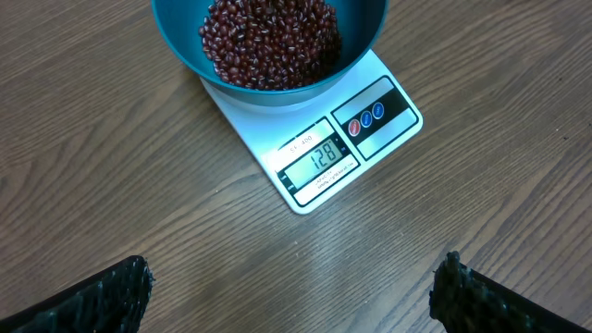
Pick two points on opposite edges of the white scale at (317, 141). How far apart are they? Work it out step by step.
Physical span ~ 14.9 cm
Edges: (251, 150), (377, 58)
Span in the image = sqrt((377 - 251)**2 + (150 - 58)**2) = 156 px
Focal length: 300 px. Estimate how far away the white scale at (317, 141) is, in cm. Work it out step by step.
Depth = focal length * physical span / span in the image = 300 * 14.9 / 156 = 28.7 cm
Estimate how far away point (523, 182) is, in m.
0.290
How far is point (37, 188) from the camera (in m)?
0.277
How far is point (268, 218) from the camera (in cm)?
27.7
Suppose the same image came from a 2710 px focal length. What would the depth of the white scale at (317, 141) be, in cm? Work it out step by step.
Depth = focal length * physical span / span in the image = 2710 * 14.9 / 156 = 258.8 cm
